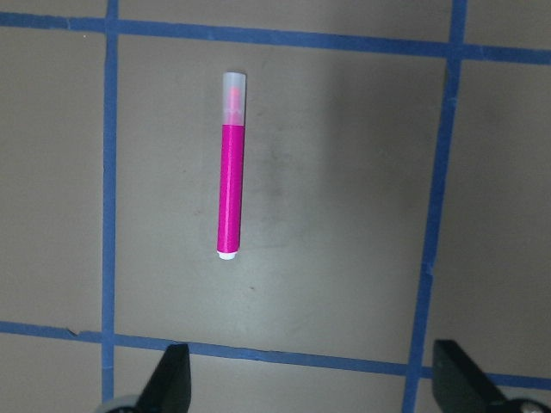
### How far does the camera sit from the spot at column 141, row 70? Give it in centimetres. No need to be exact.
29 cm

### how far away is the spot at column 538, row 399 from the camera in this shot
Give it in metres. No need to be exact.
0.31 m

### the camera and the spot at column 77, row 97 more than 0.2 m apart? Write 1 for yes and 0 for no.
1

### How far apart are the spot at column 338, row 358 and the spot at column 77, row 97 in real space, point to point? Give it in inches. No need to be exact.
11 in

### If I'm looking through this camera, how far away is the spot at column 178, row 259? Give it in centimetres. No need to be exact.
31 cm

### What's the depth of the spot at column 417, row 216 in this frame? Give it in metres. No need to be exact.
0.29 m

